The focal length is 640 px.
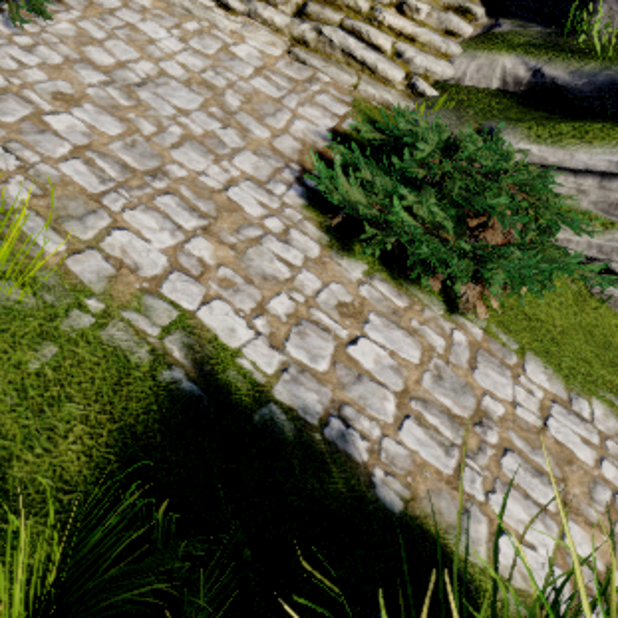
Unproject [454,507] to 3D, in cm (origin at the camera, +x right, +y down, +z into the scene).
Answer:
(74, 103, 382)

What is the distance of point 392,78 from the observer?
275 inches

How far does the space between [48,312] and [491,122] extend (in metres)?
4.75

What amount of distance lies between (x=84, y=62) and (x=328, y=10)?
323 cm

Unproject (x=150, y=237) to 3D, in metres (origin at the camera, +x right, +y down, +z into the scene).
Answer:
(-1.05, -0.48, 4.07)

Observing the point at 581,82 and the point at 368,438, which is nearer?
the point at 368,438

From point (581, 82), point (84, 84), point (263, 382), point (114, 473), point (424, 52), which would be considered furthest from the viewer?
point (424, 52)

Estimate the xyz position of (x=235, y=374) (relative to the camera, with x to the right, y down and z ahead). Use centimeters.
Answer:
(-43, 35, 365)

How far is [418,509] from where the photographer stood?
12.1ft

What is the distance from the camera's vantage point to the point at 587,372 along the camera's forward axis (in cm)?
558

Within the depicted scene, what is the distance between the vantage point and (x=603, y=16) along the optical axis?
658 cm

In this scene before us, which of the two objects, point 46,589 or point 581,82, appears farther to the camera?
point 581,82

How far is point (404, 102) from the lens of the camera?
6.89m

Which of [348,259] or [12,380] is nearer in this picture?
[12,380]

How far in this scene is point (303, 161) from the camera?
5.77m

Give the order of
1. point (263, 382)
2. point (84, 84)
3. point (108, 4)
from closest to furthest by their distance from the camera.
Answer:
point (263, 382) → point (84, 84) → point (108, 4)

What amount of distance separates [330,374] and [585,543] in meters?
1.67

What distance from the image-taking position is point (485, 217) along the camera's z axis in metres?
5.42

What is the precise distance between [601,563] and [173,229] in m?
3.14

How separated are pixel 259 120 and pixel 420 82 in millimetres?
2158

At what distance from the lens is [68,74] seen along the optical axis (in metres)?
4.96

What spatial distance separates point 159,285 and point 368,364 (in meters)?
1.43

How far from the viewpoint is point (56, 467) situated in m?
2.74
